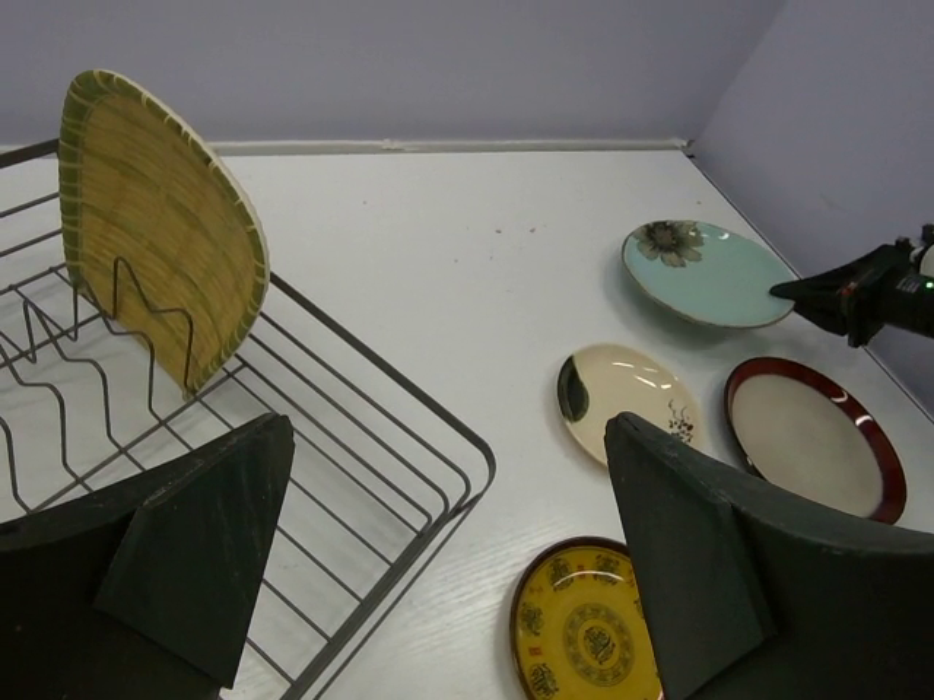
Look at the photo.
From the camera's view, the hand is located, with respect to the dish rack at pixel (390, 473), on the right.
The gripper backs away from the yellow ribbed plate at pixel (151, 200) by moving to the right.
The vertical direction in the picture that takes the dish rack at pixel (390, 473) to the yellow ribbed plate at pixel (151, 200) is up.
